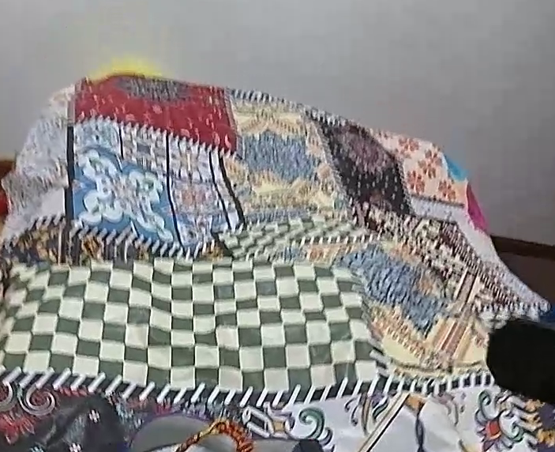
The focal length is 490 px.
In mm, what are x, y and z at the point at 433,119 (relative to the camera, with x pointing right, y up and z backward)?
(563, 401, -1679)

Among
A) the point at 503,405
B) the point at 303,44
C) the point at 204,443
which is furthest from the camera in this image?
the point at 303,44

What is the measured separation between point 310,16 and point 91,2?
0.633 metres

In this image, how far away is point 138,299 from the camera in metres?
0.305

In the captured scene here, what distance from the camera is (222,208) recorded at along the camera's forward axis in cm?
59.8

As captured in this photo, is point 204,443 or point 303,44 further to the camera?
point 303,44

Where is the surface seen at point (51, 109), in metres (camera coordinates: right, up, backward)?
(-0.313, 0.180, -0.632)

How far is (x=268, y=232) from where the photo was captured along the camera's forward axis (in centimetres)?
54.1

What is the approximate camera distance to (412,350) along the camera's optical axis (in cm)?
32.2

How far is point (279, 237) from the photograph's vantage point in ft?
1.708

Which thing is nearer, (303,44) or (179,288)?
(179,288)

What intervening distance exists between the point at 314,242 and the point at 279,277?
0.156 meters

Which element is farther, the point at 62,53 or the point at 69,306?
the point at 62,53

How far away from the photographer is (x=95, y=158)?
53.2 cm

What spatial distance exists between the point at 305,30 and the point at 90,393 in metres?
1.380

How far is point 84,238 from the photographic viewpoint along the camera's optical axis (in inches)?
17.91

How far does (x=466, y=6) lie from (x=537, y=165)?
783 millimetres

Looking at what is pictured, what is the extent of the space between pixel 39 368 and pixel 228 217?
0.364 m

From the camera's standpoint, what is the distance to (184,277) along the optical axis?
34.0 cm

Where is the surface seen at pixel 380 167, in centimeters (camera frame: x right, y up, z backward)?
(16.8, 9.9, -78.7)

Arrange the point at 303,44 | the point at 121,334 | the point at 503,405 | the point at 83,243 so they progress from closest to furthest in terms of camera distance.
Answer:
the point at 121,334 < the point at 503,405 < the point at 83,243 < the point at 303,44

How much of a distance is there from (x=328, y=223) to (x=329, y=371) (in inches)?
12.04

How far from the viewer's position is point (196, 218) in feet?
1.884
